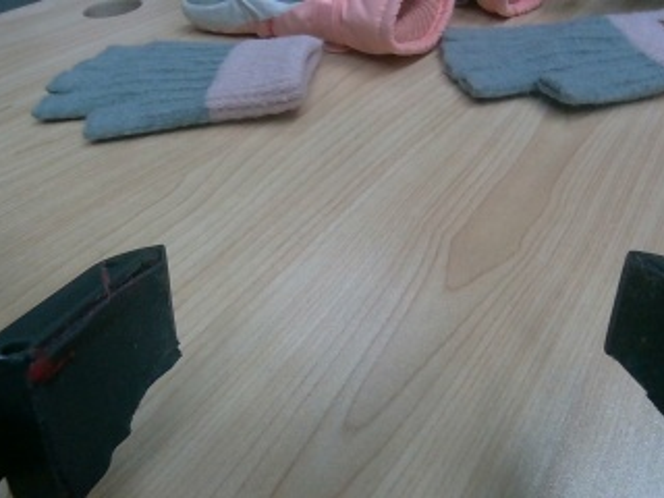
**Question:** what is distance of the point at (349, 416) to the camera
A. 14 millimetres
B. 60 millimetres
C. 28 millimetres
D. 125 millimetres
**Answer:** D.

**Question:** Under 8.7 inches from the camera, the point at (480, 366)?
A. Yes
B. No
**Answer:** A.

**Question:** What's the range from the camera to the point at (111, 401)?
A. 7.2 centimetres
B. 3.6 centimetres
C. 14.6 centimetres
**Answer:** A.

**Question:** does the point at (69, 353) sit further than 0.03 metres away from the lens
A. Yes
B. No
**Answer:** A.

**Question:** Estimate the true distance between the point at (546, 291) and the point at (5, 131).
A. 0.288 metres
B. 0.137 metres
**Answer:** A.

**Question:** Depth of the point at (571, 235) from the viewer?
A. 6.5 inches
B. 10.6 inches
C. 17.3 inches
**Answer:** A.

